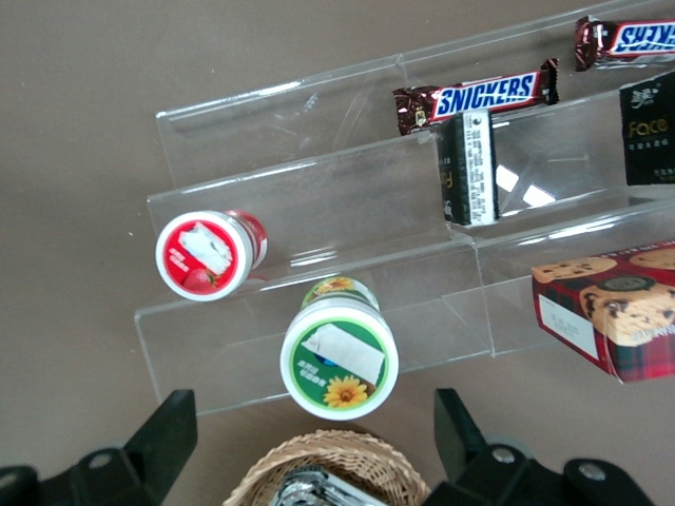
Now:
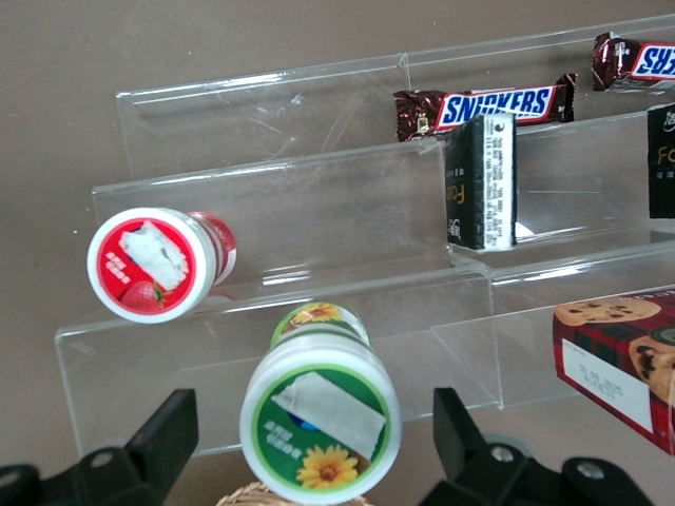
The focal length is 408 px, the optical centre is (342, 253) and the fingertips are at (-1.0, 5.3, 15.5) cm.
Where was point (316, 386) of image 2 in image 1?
[333, 333]
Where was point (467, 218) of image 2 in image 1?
[456, 200]
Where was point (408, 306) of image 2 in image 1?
[409, 275]
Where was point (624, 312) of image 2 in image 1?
[586, 269]
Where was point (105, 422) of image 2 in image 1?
[178, 382]
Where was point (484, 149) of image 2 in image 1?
[465, 140]
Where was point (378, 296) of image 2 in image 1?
[384, 269]
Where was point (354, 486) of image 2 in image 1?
[366, 405]
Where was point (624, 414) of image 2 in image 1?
[580, 348]
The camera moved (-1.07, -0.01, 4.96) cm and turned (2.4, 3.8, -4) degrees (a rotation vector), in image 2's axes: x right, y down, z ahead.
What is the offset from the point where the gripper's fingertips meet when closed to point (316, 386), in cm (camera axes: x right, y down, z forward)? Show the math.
In image 1: (333, 333)
Lens distortion: small
Without the rotation = (333, 333) rotated by (-2.4, -3.8, 4) degrees = (299, 349)
Parallax in y = 349 - 386 = -37 px
Pixels from centre = 349 - 253 = 96 px
Depth = (focal length * move down - pixels from centre * move ahead) / parallax = (408 * (-0.01) - 96 * 4.96) / (-37) = (-4.08 - 476.16) / (-37) = -480.24 / (-37) = 13.0 cm
Right of the camera = (x - centre x) * depth / focal length = (316 - 342) * 13.0 / 408 = -0.8 cm
Down from the camera = (y - centre y) * depth / focal length = (386 - 253) * 13.0 / 408 = 4.2 cm
Offset = (right, down, depth) - fingertips = (-0.8, 4.2, 13.0) - (-1.0, 5.3, 15.5) = (0.2, -1.1, -2.5) cm
If I closed now, would that point be between the fingertips? maybe
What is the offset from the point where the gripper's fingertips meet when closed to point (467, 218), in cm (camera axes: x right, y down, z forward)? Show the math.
In image 1: (456, 200)
Lens distortion: small
Without the rotation = (456, 200) rotated by (-2.4, -3.8, 4) degrees = (430, 225)
Parallax in x = 430 - 467 = -37 px
Pixels from centre = 430 - 342 = 88 px
Depth = (focal length * move right - pixels from centre * move ahead) / parallax = (408 * (-1.07) - 88 * 4.96) / (-37) = (-436.56 - 436.48) / (-37) = -873.04 / (-37) = 23.6 cm
Right of the camera = (x - centre x) * depth / focal length = (467 - 342) * 23.6 / 408 = 7.2 cm
Down from the camera = (y - centre y) * depth / focal length = (218 - 253) * 23.6 / 408 = -2.0 cm
Offset = (right, down, depth) - fingertips = (7.2, -2.0, 23.6) - (-1.0, 5.3, 15.5) = (8.2, -7.3, 8.1) cm
If I closed now, would that point be between the fingertips? no
